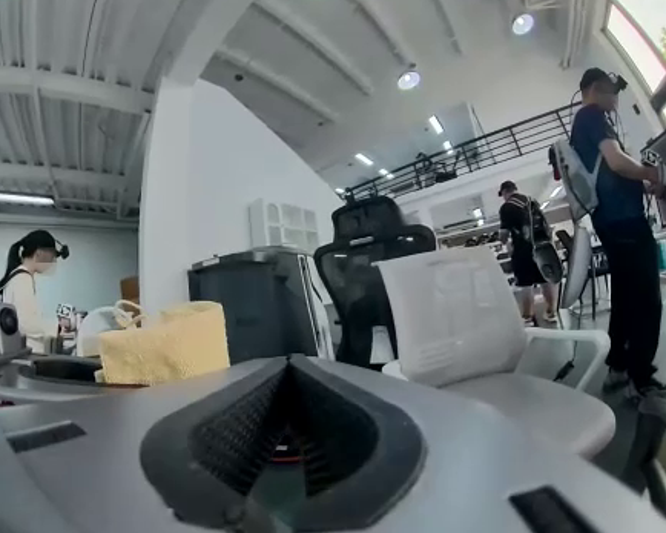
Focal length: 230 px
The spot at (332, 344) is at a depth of 140.9 cm.
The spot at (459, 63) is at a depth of 429.6 cm.
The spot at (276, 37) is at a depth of 350.6 cm.
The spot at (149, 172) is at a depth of 96.1 cm.
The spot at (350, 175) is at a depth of 760.1 cm.
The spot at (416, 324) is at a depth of 71.6 cm.
